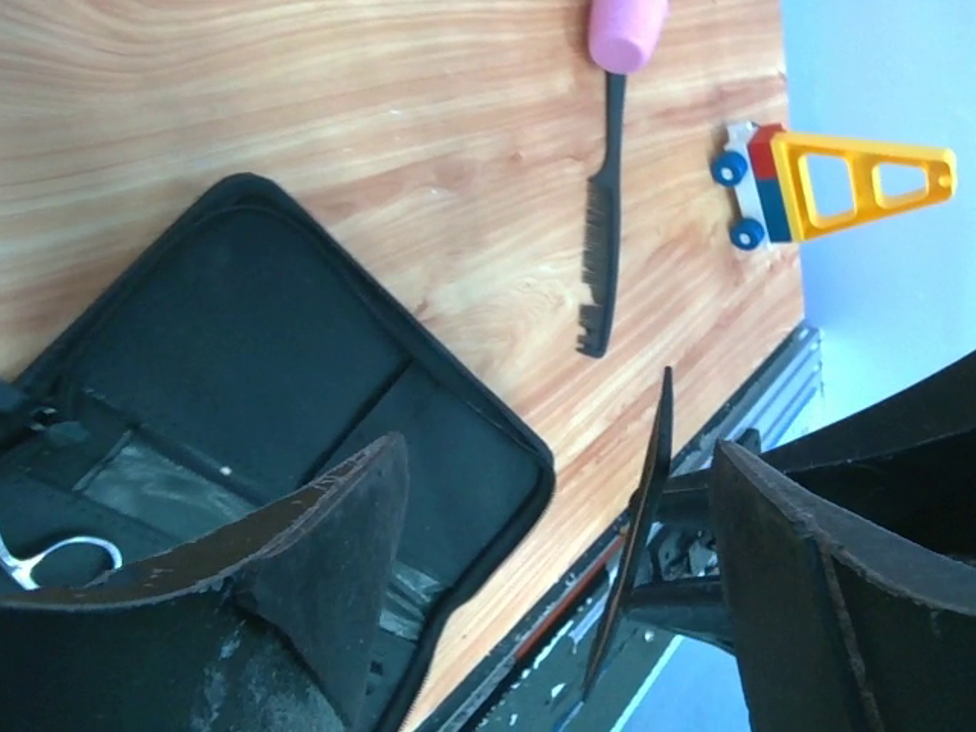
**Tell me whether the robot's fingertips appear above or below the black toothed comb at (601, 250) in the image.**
below

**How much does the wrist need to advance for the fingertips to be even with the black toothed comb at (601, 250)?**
25.6 centimetres

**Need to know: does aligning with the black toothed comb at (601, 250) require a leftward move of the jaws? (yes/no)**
no

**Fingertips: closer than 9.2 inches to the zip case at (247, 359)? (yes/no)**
yes

